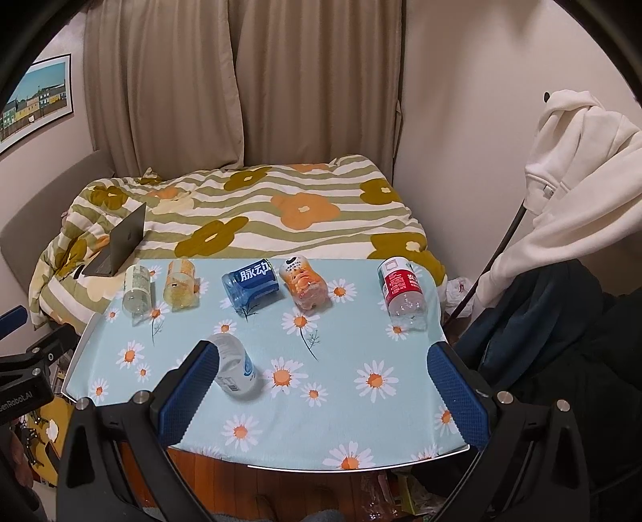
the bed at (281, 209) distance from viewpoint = 38.6in
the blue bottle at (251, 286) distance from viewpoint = 15.4in
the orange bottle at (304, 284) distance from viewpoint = 15.3in
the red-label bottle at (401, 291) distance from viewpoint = 15.0in
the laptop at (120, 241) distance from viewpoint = 28.2in
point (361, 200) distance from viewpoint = 42.0in
